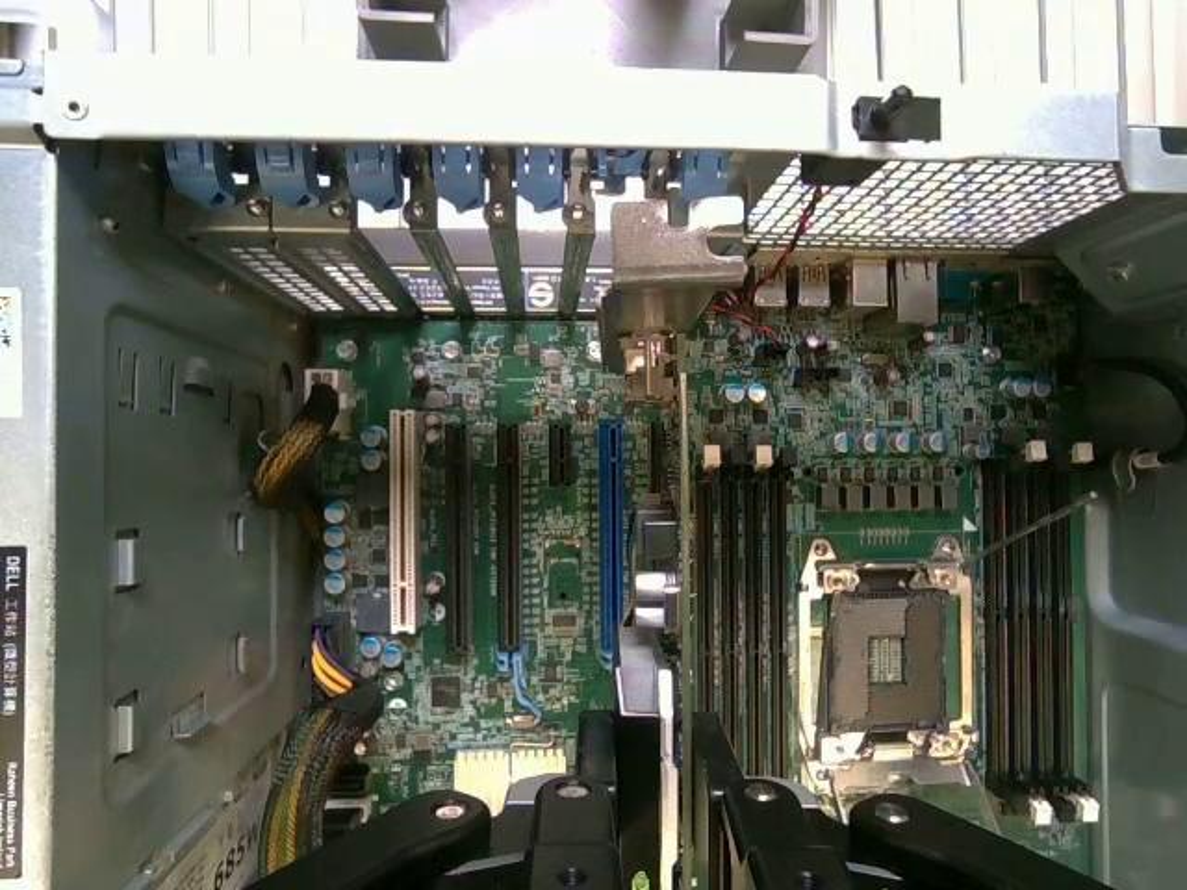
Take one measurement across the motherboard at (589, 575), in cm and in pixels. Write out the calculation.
Real span: about 31.8 cm
Edges: (317, 579), (1079, 568)
Span in the image = sqrt((1079 - 317)^2 + (579 - 568)^2) = 762 px
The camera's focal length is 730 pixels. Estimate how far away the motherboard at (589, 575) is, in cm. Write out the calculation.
Depth = focal length * real span / span in the image = 730 * 31.8 / 762 = 30.5 cm
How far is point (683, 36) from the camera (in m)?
0.324
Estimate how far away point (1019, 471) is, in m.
0.307
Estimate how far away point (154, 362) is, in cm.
18.1
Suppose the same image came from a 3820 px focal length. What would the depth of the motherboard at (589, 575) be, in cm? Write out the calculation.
Depth = focal length * real span / span in the image = 3820 * 31.8 / 762 = 159.4 cm
